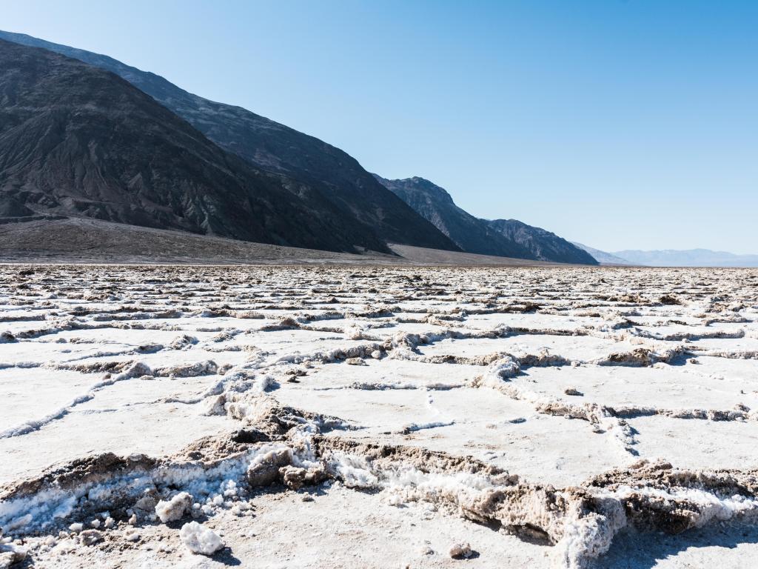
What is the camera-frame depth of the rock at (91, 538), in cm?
149.2
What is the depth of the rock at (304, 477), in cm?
183.2
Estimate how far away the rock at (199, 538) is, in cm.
145.2
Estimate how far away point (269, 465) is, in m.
1.861
